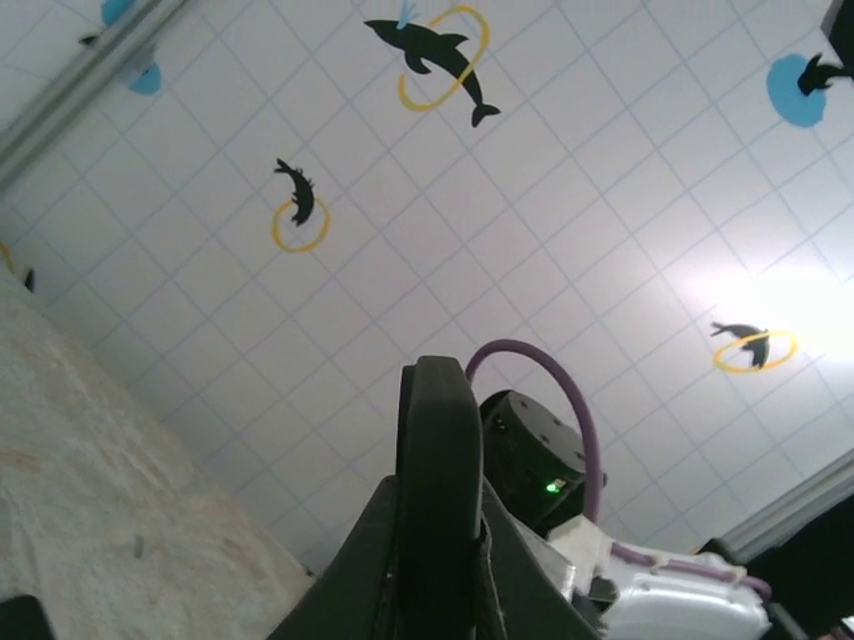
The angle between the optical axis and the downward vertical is 83°.
